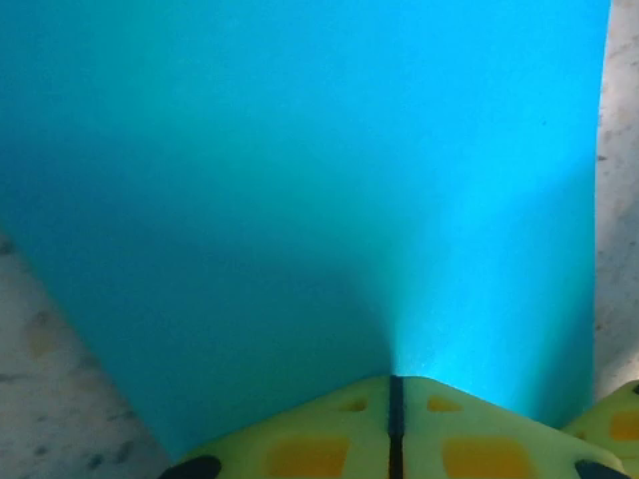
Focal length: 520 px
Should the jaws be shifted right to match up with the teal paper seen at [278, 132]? nope
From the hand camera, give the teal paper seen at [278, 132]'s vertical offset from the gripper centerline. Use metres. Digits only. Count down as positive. -0.051
